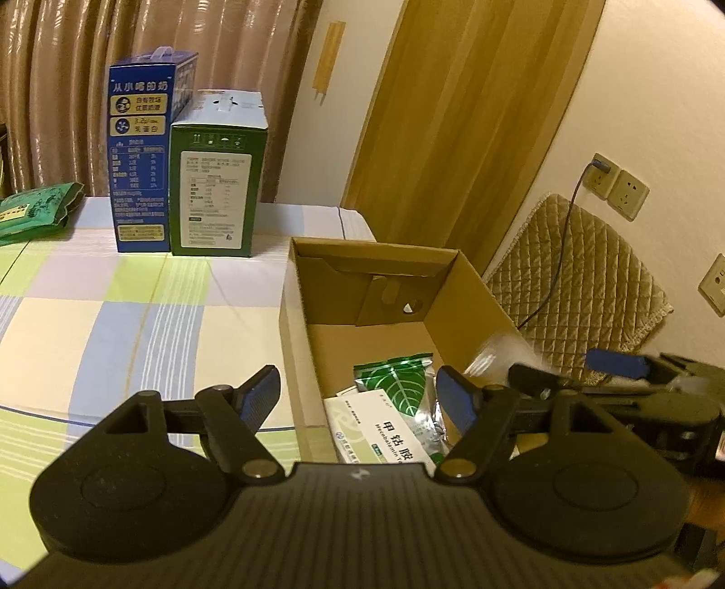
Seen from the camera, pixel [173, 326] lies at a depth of 36 cm.
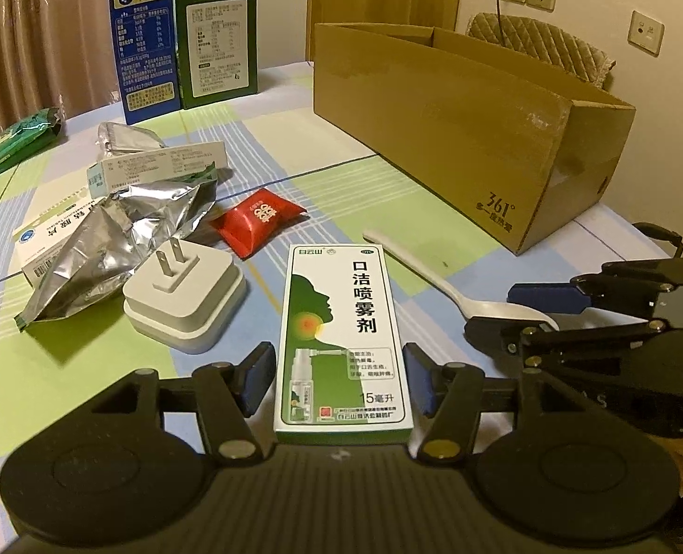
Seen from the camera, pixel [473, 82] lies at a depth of 21 cm.
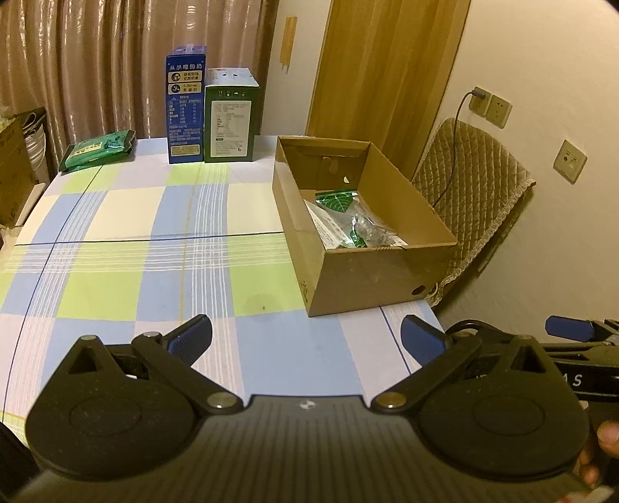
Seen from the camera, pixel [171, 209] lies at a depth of 53 cm.
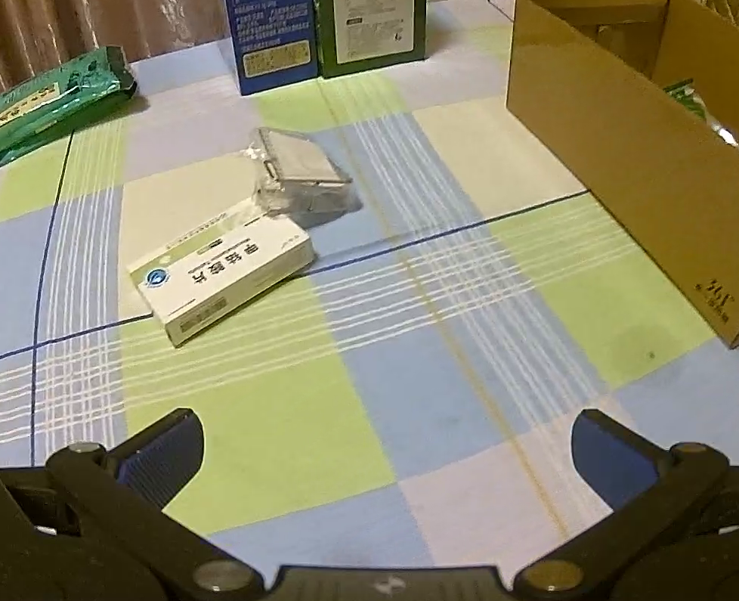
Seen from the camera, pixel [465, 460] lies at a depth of 31 cm.
